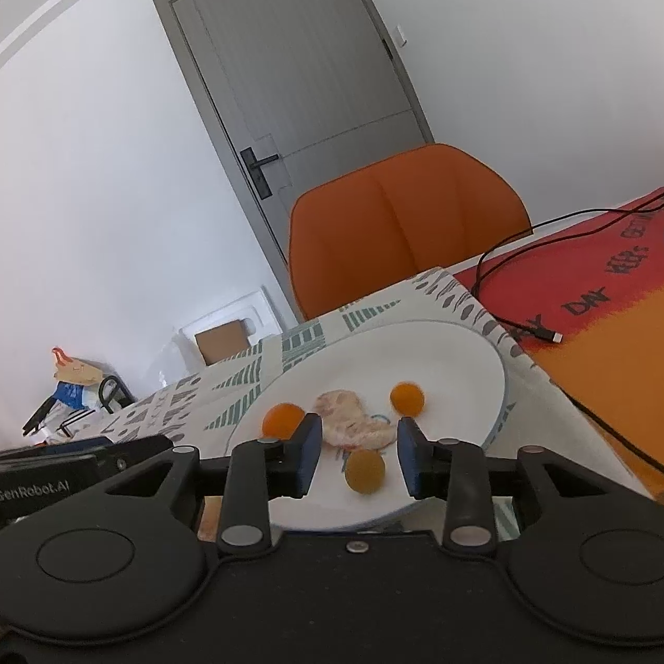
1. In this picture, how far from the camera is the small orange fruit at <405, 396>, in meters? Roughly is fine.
0.27m
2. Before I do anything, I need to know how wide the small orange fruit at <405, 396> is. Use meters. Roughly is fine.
0.03m
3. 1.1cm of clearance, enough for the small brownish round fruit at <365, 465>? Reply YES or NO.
NO
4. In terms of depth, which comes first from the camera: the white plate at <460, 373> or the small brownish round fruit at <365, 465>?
the small brownish round fruit
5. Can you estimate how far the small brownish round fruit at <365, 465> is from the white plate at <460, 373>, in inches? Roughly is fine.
4in
